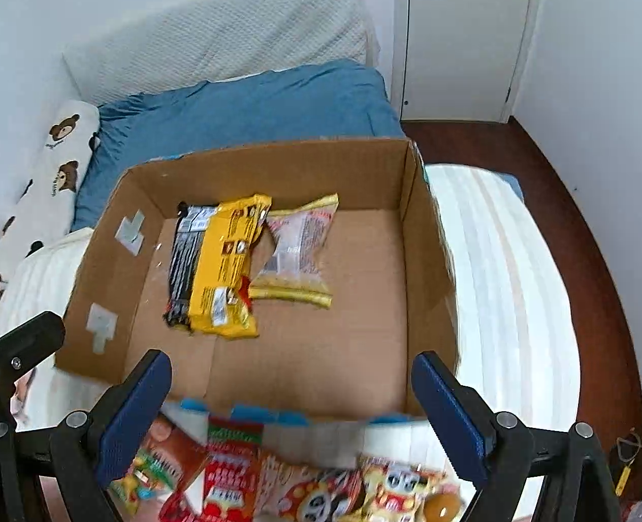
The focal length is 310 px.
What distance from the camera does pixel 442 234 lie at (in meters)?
0.238

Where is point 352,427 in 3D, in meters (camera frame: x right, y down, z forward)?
(0.032, 0.157, 0.264)

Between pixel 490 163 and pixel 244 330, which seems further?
pixel 490 163

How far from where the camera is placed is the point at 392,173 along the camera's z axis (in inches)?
13.08

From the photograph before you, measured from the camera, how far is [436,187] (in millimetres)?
392

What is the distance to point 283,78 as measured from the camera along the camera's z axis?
117.2 cm

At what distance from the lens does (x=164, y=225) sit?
403 millimetres

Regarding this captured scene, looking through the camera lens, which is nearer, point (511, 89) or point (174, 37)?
point (174, 37)

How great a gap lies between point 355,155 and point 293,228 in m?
0.103

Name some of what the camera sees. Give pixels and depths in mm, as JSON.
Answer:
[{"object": "open cardboard box", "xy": [110, 246], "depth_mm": 309}]

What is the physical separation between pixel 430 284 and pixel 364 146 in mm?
153

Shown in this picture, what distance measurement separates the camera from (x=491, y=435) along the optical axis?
6.4cm

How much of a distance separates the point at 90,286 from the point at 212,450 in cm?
22.1

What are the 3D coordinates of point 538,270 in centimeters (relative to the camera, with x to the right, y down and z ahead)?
(26.1, 0.9, 30.7)

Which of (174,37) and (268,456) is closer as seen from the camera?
(268,456)

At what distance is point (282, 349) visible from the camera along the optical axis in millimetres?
310

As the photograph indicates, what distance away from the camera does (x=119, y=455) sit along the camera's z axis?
0.059m

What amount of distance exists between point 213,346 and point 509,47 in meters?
2.038
